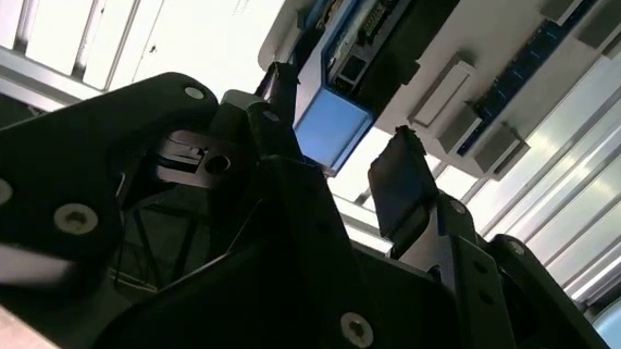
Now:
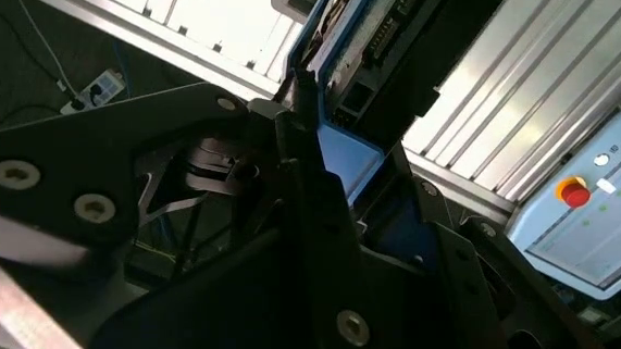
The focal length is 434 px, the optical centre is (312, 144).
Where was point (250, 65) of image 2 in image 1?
hidden
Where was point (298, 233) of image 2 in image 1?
on the gripper
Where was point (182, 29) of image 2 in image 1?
hidden
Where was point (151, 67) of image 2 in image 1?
hidden
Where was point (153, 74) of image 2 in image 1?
hidden
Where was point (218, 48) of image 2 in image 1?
hidden
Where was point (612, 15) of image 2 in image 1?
out of view
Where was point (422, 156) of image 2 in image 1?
hidden
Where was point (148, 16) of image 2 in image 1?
[82, 80]
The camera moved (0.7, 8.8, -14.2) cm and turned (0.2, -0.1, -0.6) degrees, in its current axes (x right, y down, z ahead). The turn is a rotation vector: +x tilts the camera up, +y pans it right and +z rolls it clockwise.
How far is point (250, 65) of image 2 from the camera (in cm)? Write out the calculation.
In image 1: hidden, so can't triangulate
Depth ≈ 48.4 cm
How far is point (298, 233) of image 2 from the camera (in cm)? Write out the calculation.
In image 1: it moves with the camera, so can't triangulate
Depth ≈ 7.7 cm
